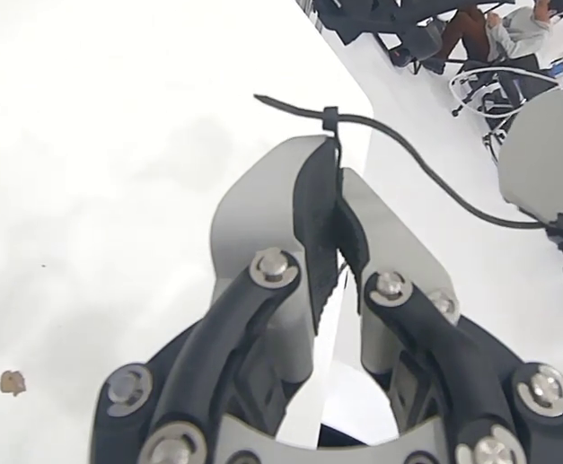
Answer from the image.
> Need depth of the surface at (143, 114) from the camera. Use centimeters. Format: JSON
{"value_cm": 34.9}
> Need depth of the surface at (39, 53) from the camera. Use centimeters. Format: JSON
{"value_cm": 29.6}
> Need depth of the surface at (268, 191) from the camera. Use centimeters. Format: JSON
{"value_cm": 10.5}
